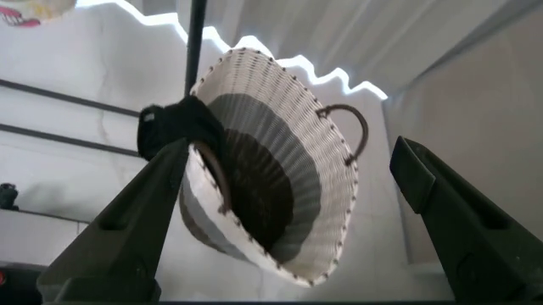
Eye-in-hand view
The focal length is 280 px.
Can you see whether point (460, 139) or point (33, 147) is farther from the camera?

Point (460, 139)

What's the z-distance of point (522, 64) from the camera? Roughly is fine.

0.89 metres

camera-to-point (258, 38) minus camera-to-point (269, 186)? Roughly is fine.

0.33 metres

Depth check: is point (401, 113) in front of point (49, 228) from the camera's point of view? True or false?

False

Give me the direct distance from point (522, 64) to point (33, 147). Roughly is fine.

1.53 metres

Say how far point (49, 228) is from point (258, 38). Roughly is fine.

1.00 metres

